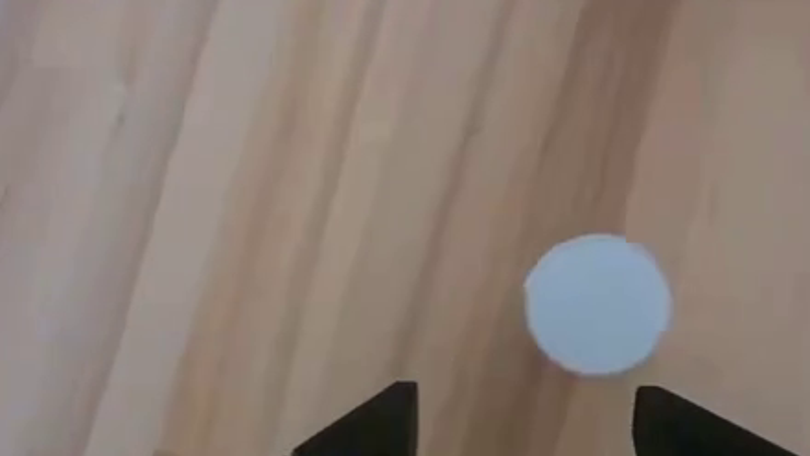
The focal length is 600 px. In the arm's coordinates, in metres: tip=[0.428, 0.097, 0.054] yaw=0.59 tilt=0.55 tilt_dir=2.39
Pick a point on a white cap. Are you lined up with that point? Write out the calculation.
White cap: at (595, 287)
Going straight down, the gripper lands at: (550, 420)
Error right in the picture ≈ 0.011 m
Error up in the picture ≈ 0.024 m
Picture right, in the arm's axes = (cos(yaw), sin(yaw)) = (cos(0.59), sin(0.59)) = (0.831, 0.556)
Picture up, in the arm's axes = (-sin(yaw), cos(yaw)) = (-0.556, 0.831)
Move = error right * picture right + error up * picture up = 0.011 * (0.831, 0.556) + 0.024 * (-0.556, 0.831) = (-0.004, 0.026) m
Target = tip + move = (0.428, 0.097) + (-0.004, 0.026) = (0.424, 0.123) m
Length of the move = sqrt((-0.004)^2 + 0.026^2) = 0.026 m
Lined up (within 0.02 m)? 0.026 >= 0.02, so no
